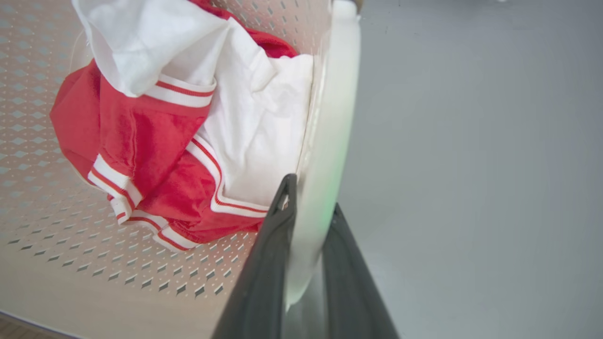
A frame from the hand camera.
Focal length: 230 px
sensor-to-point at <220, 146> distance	19 cm.
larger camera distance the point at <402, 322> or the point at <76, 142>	The point at <402, 322>.
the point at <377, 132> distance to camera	32 cm.
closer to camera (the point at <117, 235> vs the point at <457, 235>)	The point at <117, 235>.
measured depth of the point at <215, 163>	19 cm.
